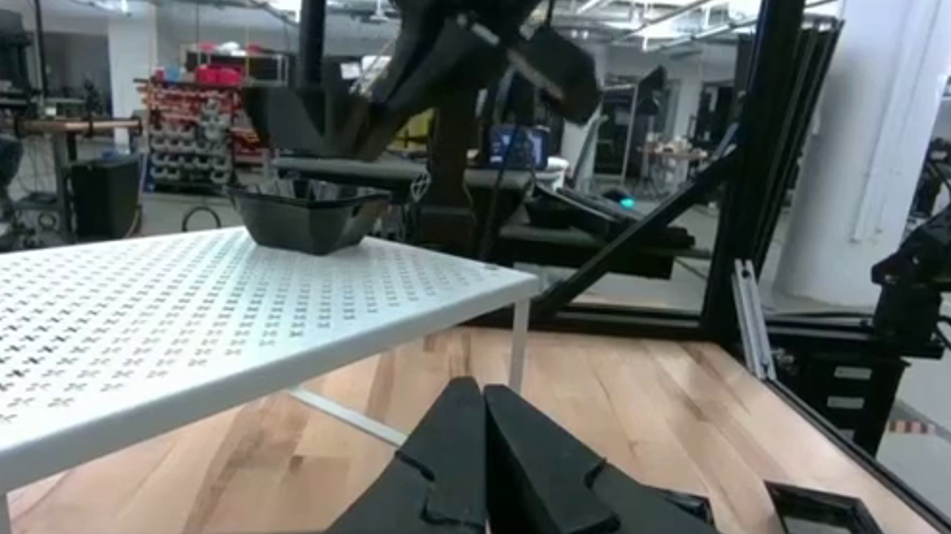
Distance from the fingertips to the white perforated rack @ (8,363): 19.4 cm.
